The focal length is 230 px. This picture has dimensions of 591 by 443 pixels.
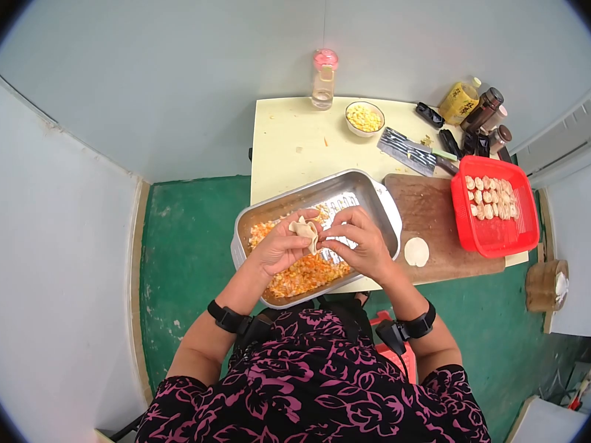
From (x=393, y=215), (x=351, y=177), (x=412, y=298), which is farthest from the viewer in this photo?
(x=351, y=177)

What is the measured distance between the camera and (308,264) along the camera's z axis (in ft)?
1.682

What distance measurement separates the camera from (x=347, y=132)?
618mm

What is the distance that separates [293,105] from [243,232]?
41.9cm

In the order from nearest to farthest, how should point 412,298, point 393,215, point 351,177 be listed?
1. point 412,298
2. point 393,215
3. point 351,177

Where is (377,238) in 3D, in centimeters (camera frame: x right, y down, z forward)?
(10.8, 2.3, 28.6)

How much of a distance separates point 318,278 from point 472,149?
68.2cm

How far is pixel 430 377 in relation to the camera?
0.230 meters

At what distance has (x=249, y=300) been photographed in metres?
0.342

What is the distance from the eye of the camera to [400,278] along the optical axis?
30.3cm

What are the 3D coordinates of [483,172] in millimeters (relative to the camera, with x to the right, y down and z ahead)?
(593, -156, 523)

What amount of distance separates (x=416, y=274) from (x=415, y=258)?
0.132ft

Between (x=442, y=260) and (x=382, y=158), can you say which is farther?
(x=382, y=158)

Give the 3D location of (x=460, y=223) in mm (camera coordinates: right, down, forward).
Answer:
(436, 5, 488)

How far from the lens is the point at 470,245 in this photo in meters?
0.447

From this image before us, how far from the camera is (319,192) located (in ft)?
1.921

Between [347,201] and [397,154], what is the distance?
0.730 ft

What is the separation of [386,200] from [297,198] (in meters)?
0.214

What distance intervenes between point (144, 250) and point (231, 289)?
1280 mm

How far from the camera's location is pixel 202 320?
1.053 ft

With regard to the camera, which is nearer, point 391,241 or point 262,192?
point 391,241

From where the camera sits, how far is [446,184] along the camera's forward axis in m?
0.548

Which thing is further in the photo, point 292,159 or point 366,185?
point 292,159
